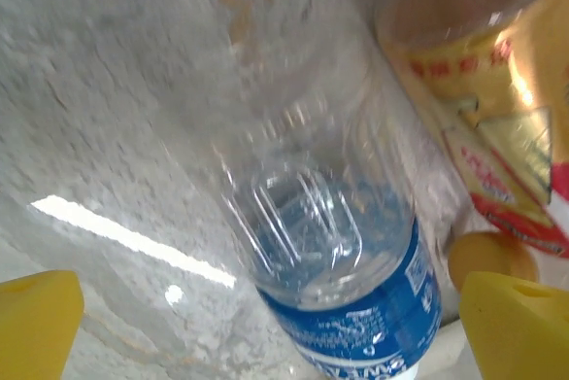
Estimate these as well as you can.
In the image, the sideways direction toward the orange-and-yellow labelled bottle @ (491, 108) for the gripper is right.
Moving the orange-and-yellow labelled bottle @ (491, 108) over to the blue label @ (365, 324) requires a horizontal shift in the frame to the left.
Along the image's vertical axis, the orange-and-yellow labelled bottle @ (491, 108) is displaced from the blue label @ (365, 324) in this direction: up.
